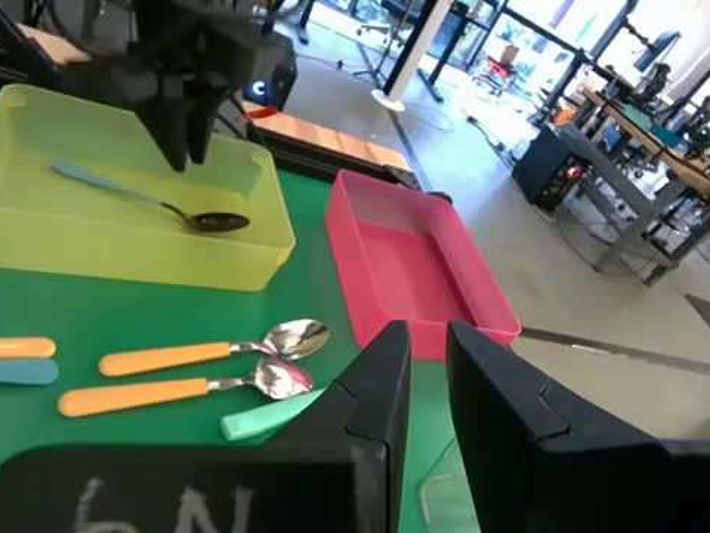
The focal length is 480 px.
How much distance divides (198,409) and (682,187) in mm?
3356

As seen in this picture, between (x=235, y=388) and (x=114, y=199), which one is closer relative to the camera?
(x=235, y=388)

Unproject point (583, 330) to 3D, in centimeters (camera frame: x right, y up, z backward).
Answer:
(122.3, -34.3, -248.0)

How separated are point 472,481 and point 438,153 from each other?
3.593m

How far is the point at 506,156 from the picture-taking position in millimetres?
4088

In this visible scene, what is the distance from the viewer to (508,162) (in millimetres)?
4036

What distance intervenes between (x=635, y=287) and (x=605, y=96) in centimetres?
140.8

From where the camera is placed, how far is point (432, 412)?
1.553 ft

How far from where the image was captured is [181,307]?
442 millimetres

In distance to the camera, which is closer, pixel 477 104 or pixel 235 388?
pixel 235 388

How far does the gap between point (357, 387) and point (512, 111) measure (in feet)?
17.668

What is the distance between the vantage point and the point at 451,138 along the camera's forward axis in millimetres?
3876

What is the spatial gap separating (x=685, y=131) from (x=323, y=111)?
2.476 meters

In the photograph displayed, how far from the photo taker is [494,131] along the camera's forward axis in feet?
14.507

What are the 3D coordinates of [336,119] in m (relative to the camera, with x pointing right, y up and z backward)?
(-0.114, 0.954, -3.124)

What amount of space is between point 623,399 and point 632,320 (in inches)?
32.93

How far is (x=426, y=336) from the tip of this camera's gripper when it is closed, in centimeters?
38.4

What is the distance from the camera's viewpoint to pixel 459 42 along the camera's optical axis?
467.9 centimetres

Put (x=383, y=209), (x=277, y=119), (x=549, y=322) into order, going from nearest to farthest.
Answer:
(x=383, y=209) < (x=277, y=119) < (x=549, y=322)

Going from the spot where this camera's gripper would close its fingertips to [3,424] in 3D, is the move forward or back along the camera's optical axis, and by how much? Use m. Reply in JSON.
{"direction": "forward", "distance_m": 0.209}

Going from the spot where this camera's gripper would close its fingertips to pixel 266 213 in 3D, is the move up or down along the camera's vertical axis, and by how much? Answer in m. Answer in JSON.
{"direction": "up", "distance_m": 0.076}

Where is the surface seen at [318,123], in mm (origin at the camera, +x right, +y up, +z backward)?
(-216, 876, -2967)

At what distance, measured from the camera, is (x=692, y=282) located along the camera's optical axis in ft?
12.451

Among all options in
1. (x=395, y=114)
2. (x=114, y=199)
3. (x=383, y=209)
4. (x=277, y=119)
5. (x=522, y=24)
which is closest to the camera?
(x=114, y=199)

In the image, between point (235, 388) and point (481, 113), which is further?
point (481, 113)

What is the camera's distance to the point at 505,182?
3.658 m

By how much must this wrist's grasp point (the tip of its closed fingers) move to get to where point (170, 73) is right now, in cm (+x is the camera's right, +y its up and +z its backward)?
(-15.6, 16.2, -25.9)
